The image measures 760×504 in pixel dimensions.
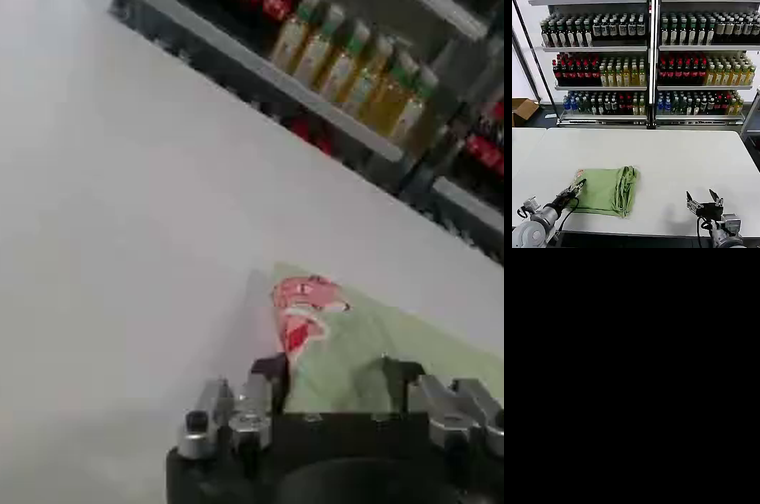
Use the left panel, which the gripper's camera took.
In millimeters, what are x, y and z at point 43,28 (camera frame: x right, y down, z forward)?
(-169, -184, 407)

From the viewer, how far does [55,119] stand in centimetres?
30.4

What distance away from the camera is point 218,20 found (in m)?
1.151

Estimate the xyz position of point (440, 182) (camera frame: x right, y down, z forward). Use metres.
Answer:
(0.524, -0.194, 1.248)

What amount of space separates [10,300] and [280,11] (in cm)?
113.2

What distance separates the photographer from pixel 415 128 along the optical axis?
1.217 m

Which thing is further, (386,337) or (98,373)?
(386,337)

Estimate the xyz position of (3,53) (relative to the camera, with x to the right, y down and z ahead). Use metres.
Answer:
(-0.165, -0.134, 0.337)

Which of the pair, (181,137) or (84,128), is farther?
(181,137)

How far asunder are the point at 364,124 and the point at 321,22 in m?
0.275

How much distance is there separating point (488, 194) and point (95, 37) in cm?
118.5

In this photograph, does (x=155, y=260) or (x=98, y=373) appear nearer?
(x=98, y=373)

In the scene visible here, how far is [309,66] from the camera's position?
3.876ft

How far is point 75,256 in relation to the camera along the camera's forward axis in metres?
0.221

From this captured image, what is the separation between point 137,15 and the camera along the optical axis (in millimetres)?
1392

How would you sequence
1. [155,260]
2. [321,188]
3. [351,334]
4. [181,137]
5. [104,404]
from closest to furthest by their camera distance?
[104,404]
[155,260]
[351,334]
[181,137]
[321,188]

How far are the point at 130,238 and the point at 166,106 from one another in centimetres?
20.0

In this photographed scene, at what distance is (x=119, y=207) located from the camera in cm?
26.7

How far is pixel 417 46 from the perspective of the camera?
1383 millimetres

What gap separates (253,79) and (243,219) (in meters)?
1.190

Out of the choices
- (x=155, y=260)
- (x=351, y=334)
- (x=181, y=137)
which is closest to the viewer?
(x=155, y=260)

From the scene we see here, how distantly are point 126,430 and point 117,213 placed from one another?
0.421 feet

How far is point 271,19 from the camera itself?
1155 millimetres
